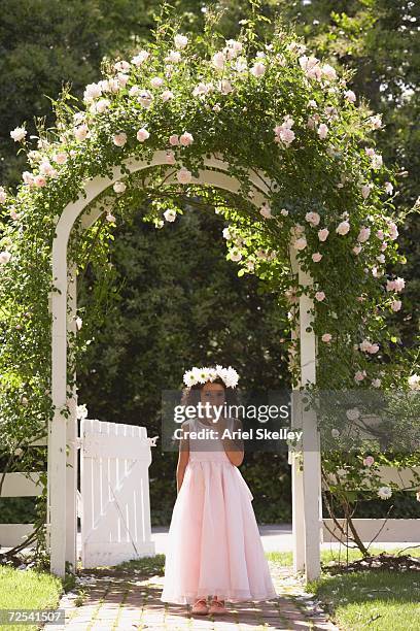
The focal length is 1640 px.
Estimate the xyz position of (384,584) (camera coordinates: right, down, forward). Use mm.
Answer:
(999, 1535, 9403)

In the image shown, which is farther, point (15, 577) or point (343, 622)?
point (15, 577)

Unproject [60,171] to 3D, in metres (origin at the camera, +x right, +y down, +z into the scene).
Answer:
(-0.96, -0.92, 10.50)

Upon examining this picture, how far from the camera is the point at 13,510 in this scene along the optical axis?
59.5 ft

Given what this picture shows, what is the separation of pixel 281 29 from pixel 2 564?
4002 millimetres

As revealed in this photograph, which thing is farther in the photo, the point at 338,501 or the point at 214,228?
the point at 214,228

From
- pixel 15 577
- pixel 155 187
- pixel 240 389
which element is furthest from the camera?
pixel 240 389

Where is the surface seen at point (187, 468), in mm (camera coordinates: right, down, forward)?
(-122, 840, 9027)

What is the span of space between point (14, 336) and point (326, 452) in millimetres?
2170

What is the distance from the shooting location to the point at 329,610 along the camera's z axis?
8.66 metres

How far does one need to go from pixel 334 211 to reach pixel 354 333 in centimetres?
82

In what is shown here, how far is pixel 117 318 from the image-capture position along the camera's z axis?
18380 millimetres

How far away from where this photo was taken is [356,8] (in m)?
21.2

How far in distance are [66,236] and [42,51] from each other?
980 centimetres

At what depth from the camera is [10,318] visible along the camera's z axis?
1083cm

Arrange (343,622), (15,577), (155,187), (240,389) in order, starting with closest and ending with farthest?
(343,622)
(15,577)
(155,187)
(240,389)

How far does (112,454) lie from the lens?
12.4 m

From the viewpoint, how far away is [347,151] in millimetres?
10530

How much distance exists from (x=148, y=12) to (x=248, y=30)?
42.3ft

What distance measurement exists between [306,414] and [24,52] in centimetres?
1050

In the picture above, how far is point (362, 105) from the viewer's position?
10.8 m

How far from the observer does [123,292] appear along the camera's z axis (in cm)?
1889
